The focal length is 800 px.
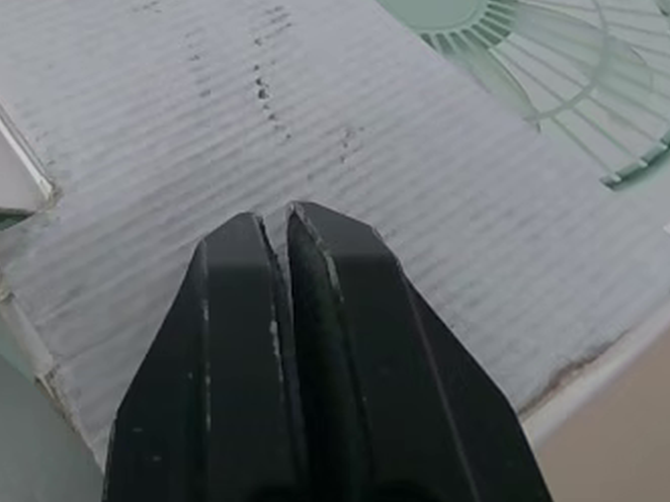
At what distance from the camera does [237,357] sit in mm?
70

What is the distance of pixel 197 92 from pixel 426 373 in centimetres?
6.8

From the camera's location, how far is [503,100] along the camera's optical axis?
0.140m

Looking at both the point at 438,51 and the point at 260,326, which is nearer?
the point at 260,326

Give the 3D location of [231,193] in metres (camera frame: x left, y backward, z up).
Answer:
(0.015, -0.111, 0.008)

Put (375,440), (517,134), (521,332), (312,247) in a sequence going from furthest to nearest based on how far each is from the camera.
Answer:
(517,134) → (521,332) → (312,247) → (375,440)

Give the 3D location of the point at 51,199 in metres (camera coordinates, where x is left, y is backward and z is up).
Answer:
(0.038, -0.102, 0.007)

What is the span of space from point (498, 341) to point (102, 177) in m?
0.057

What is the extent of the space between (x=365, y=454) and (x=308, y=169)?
61 mm

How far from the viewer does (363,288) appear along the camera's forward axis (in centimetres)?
7.7

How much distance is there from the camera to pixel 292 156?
0.118 metres

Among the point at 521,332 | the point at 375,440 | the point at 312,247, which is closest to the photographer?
the point at 375,440

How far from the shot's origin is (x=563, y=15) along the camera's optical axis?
0.162 meters

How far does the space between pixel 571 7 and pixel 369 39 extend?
0.050m

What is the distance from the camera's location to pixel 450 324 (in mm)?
106

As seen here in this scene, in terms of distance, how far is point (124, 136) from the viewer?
0.111 meters

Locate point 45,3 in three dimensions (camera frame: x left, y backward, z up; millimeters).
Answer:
(48, -123, 41)

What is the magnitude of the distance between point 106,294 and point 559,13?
111 millimetres

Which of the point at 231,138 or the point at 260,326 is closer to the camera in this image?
the point at 260,326

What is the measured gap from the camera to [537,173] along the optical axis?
0.129m

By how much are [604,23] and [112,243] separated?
113mm

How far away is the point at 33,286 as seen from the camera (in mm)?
94

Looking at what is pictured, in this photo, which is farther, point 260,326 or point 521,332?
point 521,332
